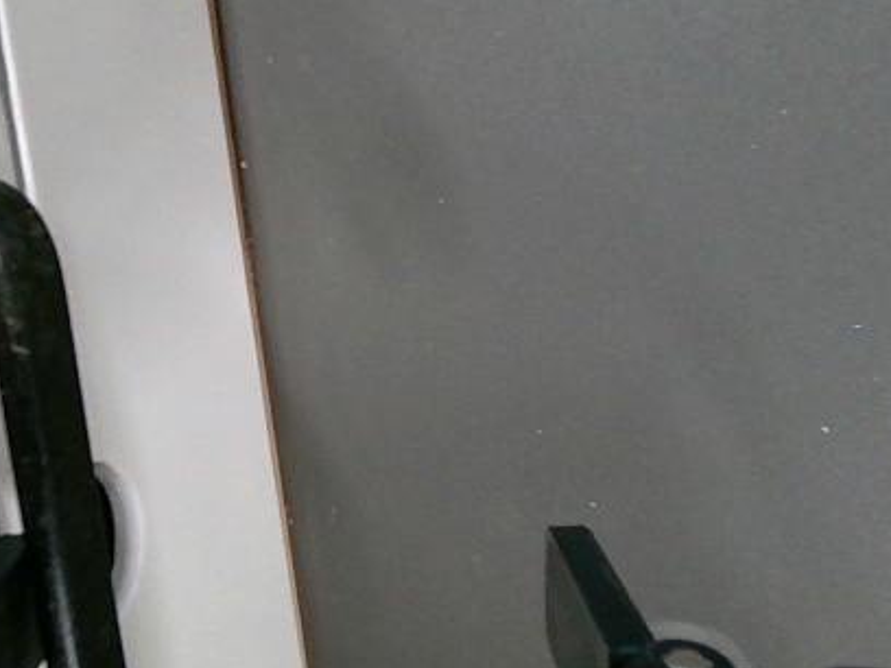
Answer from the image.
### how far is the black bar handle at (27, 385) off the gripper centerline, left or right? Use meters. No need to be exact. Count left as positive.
0.04

